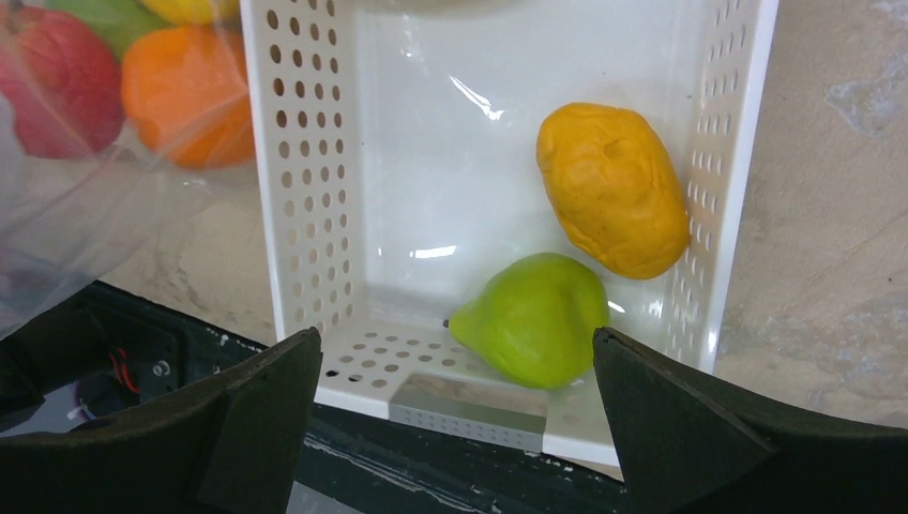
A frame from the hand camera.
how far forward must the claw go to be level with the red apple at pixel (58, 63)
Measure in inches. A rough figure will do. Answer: The forward offset of the red apple at pixel (58, 63) from the gripper's fingertips along the gripper's pointing direction is 5 in.
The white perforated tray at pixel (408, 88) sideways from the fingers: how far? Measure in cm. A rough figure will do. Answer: In the left-right direction, the white perforated tray at pixel (408, 88) is displaced from the claw by 3 cm to the left.
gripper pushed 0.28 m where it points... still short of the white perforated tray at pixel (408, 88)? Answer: No.
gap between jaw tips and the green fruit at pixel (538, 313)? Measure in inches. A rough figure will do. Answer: The distance from the fingertips to the green fruit at pixel (538, 313) is 3 in.
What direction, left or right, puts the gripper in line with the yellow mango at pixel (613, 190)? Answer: The lateral correction needed for the yellow mango at pixel (613, 190) is to the right.
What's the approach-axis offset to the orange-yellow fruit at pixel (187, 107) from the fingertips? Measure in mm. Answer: Moving straight along its axis, the tool tip reaches the level of the orange-yellow fruit at pixel (187, 107) after 126 mm.
